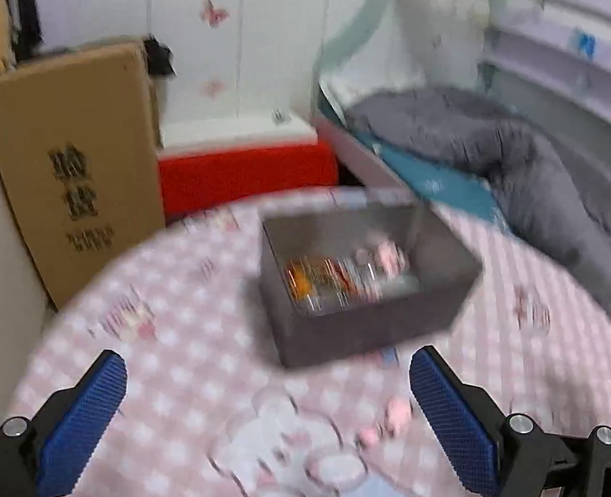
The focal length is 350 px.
Measure the straight-line distance from the small pink trinket at x=393, y=420 to the round table at x=174, y=472. No need to be exact.
14 centimeters
How far back from the lens is the spot at x=240, y=35? No need to be exact.
132 centimeters
Under 70 centimeters from the camera, the spot at x=411, y=250?
yep
the depth at the small pink trinket at x=393, y=420? No need to be exact.
20 centimeters
depth of the round table at x=174, y=472
No need to be exact.
16 centimeters
